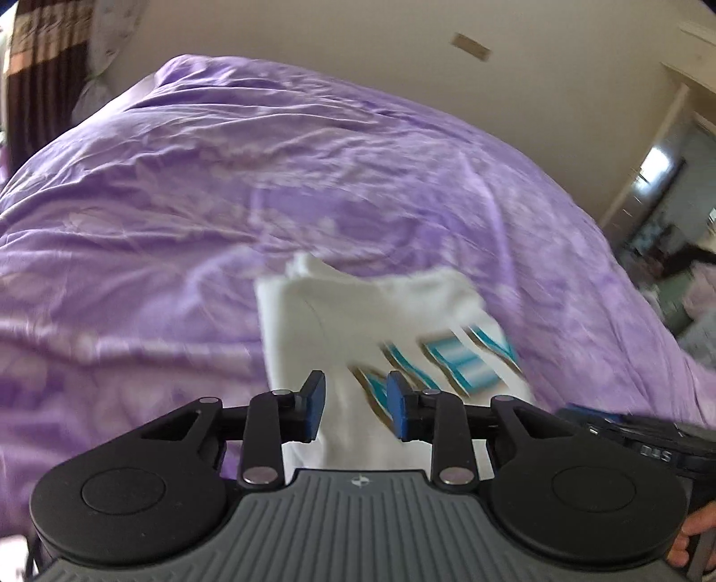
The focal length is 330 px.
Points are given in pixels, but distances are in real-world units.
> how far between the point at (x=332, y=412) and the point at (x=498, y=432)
Just about 14.7 cm.
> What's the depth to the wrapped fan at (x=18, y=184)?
I can't spot any wrapped fan.
